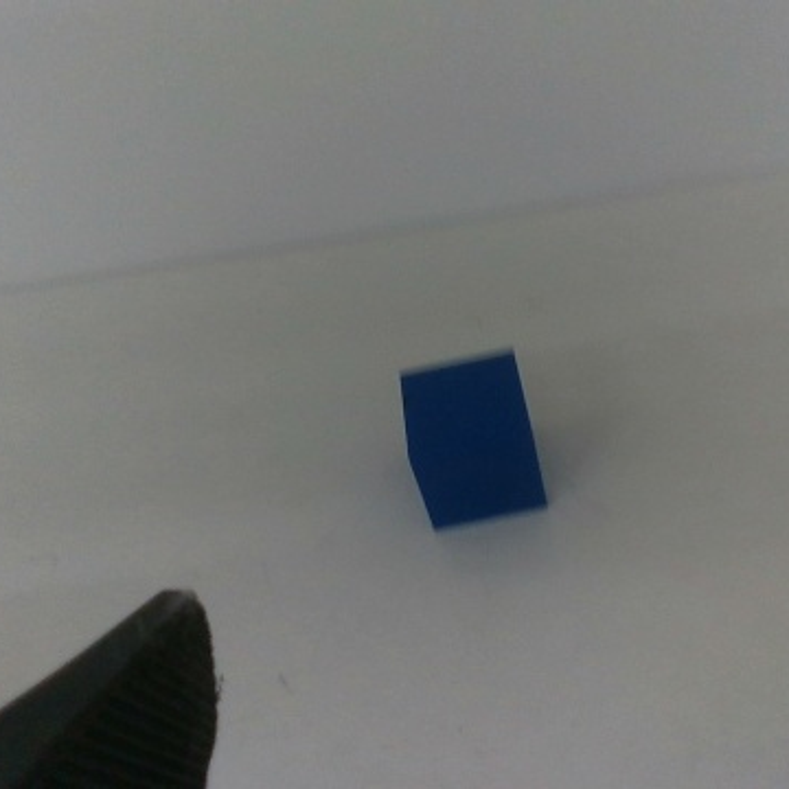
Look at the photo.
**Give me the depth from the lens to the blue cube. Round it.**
I'd estimate 38 centimetres.

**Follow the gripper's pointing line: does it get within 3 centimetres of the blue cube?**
nope

